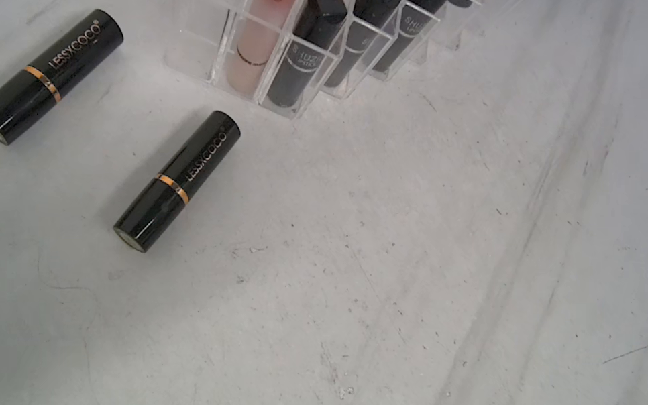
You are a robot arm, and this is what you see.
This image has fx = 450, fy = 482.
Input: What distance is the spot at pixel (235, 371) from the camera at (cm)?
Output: 21.8 cm.
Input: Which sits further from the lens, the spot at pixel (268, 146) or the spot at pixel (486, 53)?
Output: The spot at pixel (486, 53).
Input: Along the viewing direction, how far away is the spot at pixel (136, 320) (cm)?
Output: 20.6 cm.
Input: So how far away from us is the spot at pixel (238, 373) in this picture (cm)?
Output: 21.9 cm.
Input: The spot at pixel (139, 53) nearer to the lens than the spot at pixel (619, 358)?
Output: Yes.
